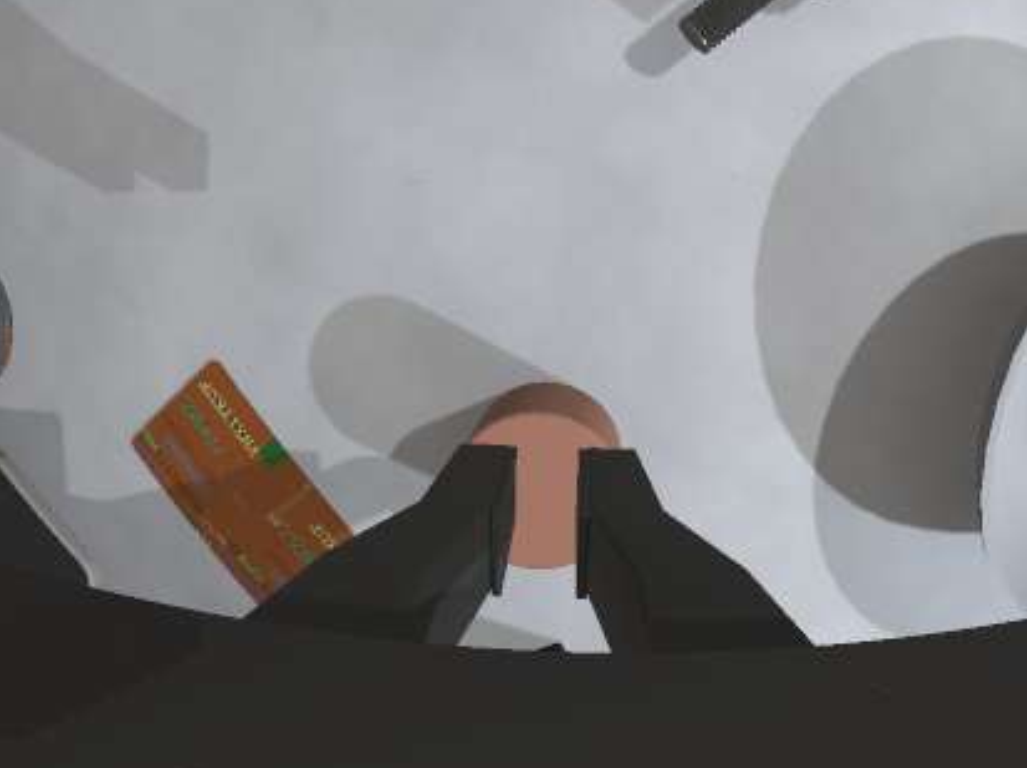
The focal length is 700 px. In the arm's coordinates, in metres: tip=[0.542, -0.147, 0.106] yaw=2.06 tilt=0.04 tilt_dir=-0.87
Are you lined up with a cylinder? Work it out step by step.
Cylinder: pixel (545, 463)
Spot straight below the gripper: (560, 416)
Offset right in the picture ≈ -0.004 m
Offset up in the picture ≈ -0.012 m
Picture right, in the arm's axes = (cos(yaw), sin(yaw)) = (cos(2.06), sin(2.06)) = (-0.470, 0.883)
Picture up, in the arm's axes = (-sin(yaw), cos(yaw)) = (-0.883, -0.470)
Move = offset right · picture right + offset up · picture up = -0.004 · (-0.470, 0.883) + (-0.012) · (-0.883, -0.470) = (0.012, 0.002) m
Goal = tip + move = (0.542, -0.147) + (0.012, 0.002) = (0.554, -0.145) m
Distance to move = √(0.012² + 0.002²) = 0.012 m
Lined up (within 0.02 m)? 0.012 < 0.02, so yes
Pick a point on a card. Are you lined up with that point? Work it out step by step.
Card: pixel (237, 483)
Spot straight below the gripper: (560, 416)
Offset right in the picture ≈ -0.111 m
Offset up in the picture ≈ -0.041 m
Picture right, in the arm's axes = (cos(yaw), sin(yaw)) = (cos(2.06), sin(2.06)) = (-0.470, 0.883)
Picture up, in the arm's axes = (-sin(yaw), cos(yaw)) = (-0.883, -0.470)
Move = offset right · picture right + offset up · picture up = -0.111 · (-0.470, 0.883) + (-0.041) · (-0.883, -0.470) = (0.088, -0.079) m
Goal = tip + move = (0.542, -0.147) + (0.088, -0.079) = (0.630, -0.226) m
Distance to move = √(0.088² + (-0.079)²) = 0.118 m
Lined up (within 0.02 m)? 0.118 ≥ 0.02, so no
